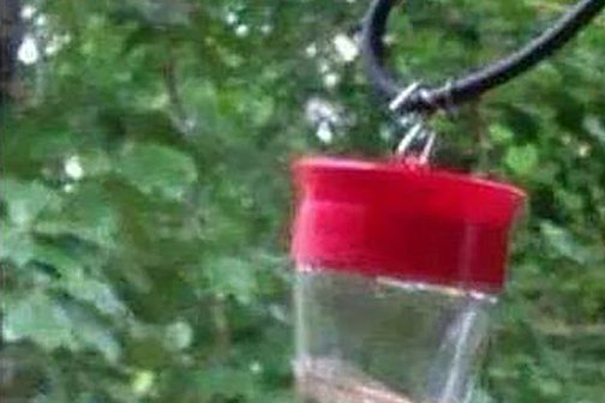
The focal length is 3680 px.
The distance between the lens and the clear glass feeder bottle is 124.0 centimetres.
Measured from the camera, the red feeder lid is 103.2 centimetres away.
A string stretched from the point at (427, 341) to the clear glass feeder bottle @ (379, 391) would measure 5.2 centimetres.
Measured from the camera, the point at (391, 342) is 119.6 centimetres away.
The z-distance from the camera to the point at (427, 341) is 119.3 centimetres.
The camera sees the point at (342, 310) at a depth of 116.8 centimetres.
